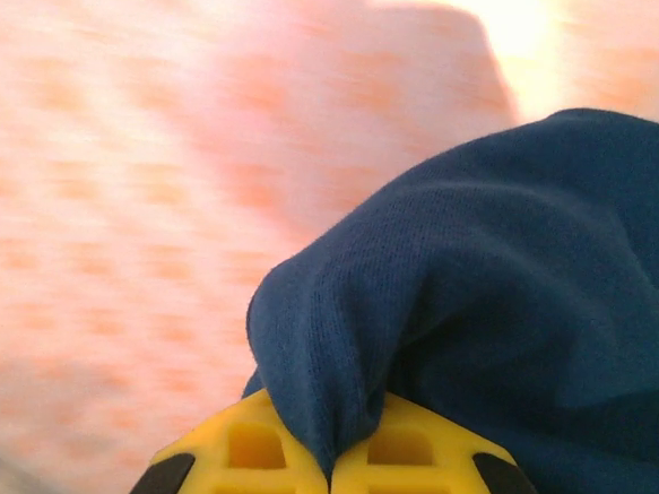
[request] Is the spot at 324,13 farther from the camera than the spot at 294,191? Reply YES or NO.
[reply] NO.
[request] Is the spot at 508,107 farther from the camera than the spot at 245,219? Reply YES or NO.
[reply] NO.
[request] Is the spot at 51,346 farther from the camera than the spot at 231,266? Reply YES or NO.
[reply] YES.
